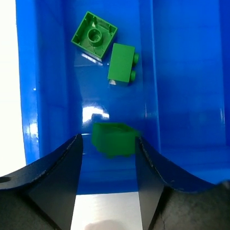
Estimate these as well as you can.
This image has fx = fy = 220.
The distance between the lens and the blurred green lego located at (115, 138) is 170 millimetres.
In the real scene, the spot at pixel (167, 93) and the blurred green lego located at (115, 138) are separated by 84 millimetres, point to point.
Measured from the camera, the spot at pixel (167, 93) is 221 millimetres away.
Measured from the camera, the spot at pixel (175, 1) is 218 millimetres away.
